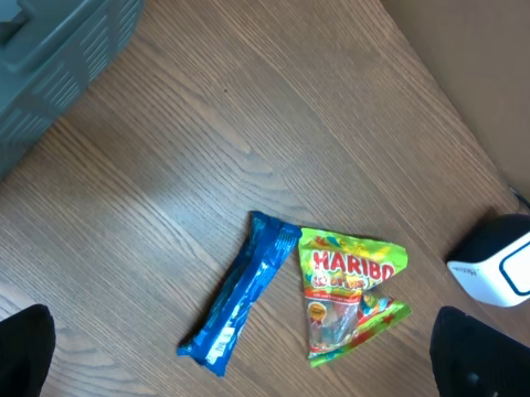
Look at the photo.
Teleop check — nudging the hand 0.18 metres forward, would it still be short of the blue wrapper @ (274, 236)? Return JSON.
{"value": true}
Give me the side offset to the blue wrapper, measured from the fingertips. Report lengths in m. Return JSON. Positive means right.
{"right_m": 0.041}
